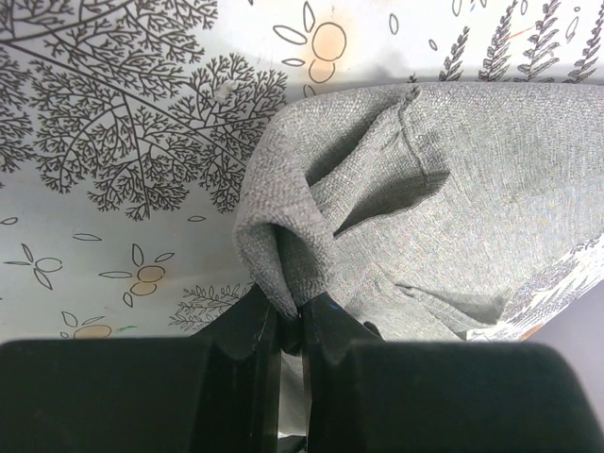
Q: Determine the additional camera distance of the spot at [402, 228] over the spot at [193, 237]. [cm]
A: about 5.1 centimetres
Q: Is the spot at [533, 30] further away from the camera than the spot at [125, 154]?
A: yes
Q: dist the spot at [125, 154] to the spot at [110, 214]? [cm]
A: about 2.1 centimetres
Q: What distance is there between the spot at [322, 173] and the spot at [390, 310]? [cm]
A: about 13.9 centimetres
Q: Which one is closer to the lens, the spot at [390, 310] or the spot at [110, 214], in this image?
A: the spot at [110, 214]
